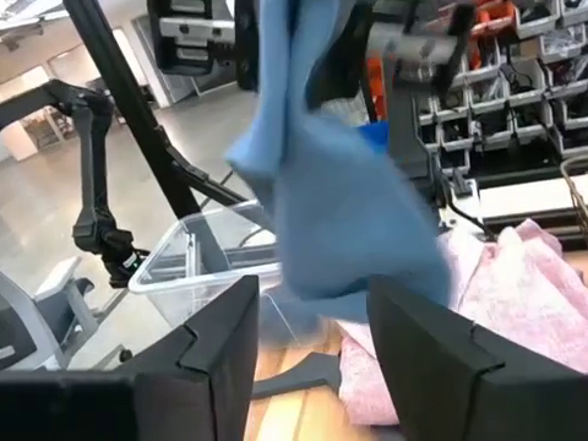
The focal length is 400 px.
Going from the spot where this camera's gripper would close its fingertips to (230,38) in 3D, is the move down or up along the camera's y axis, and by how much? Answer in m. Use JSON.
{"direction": "up", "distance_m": 0.131}

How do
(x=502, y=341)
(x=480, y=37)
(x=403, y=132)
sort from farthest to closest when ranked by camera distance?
1. (x=480, y=37)
2. (x=403, y=132)
3. (x=502, y=341)

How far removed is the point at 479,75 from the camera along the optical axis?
6.240 ft

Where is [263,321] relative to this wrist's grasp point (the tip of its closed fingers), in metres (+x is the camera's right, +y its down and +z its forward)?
(-0.044, 0.112, 0.404)

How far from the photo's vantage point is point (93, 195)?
2.461 feet

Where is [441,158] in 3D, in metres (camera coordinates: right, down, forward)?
(0.782, -0.328, 2.154)

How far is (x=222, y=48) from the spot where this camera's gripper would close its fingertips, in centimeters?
19.5

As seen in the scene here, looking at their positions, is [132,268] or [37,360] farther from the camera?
[37,360]

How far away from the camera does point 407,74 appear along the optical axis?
246 millimetres

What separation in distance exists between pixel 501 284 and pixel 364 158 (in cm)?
34.0

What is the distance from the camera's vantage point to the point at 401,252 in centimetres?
12.3

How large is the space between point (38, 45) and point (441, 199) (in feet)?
18.318

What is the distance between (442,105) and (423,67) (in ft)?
6.507

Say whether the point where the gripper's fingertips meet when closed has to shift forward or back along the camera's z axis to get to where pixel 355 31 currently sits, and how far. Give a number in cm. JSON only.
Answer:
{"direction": "forward", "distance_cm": 9.5}

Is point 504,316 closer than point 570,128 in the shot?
Yes

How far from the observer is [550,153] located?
197.6 cm

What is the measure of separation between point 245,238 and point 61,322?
3.533ft

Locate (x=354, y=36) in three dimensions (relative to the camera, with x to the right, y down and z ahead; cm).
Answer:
(3.1, -9.5, 20.6)

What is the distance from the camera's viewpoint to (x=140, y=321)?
219.3cm

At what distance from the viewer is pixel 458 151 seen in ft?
6.885

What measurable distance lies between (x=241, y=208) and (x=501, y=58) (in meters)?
1.786

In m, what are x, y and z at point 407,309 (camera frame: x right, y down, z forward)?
(0.023, 0.018, 0.082)

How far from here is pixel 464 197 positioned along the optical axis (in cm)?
66.7

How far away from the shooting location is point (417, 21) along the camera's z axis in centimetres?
22.7

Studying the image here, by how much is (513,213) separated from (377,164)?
1.813 feet

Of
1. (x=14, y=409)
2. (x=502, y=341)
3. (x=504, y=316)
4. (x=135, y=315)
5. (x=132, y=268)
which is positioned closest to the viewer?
(x=14, y=409)

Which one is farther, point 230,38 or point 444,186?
point 444,186
